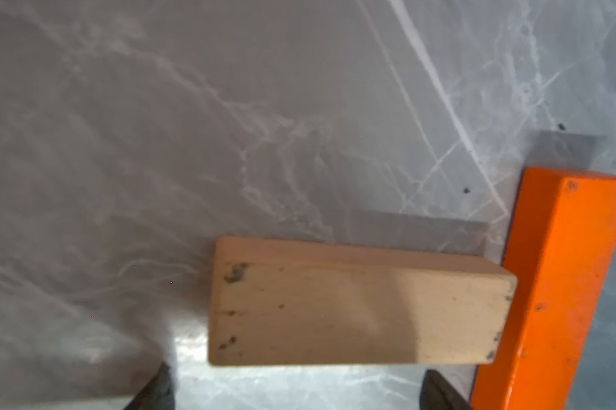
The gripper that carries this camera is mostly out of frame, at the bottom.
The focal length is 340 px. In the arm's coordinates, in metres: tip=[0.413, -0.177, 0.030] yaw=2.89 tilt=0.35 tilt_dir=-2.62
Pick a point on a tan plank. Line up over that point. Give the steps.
Tan plank: at (354, 315)
Going straight down, the gripper lands at: (290, 360)
Error right in the image ≈ 0.015 m
Error up in the image ≈ 0.021 m
Image right, in the arm's axes = (cos(yaw), sin(yaw)) = (cos(2.89), sin(2.89)) = (-0.969, 0.249)
Image up, in the arm's axes = (-sin(yaw), cos(yaw)) = (-0.249, -0.969)
Move = error right * image right + error up * image up = 0.015 * (-0.969, 0.249) + 0.021 * (-0.249, -0.969) = (-0.020, -0.017) m
Goal = tip + move = (0.413, -0.177) + (-0.020, -0.017) = (0.393, -0.194) m
Length of the move = sqrt((-0.020)^2 + (-0.017)^2) = 0.026 m
Lined up to begin with (within 0.02 m)? 0.026 >= 0.02, so no
